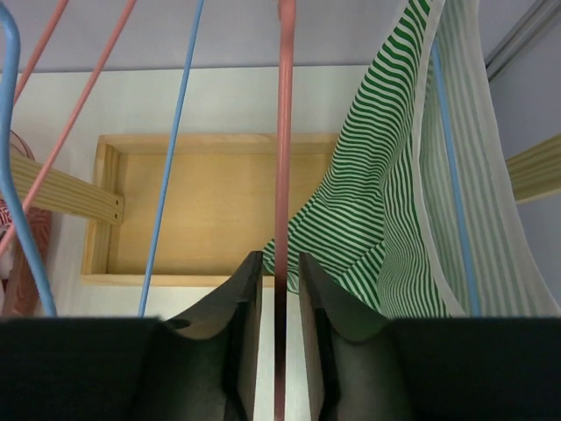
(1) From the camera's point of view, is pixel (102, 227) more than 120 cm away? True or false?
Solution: false
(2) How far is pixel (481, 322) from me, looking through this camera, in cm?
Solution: around 3.4 cm
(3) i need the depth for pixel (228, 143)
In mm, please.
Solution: around 547 mm
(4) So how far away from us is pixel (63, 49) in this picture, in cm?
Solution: around 57.4 cm
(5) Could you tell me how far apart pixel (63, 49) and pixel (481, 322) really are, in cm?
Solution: around 72.8 cm
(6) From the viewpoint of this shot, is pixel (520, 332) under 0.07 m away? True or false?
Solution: true
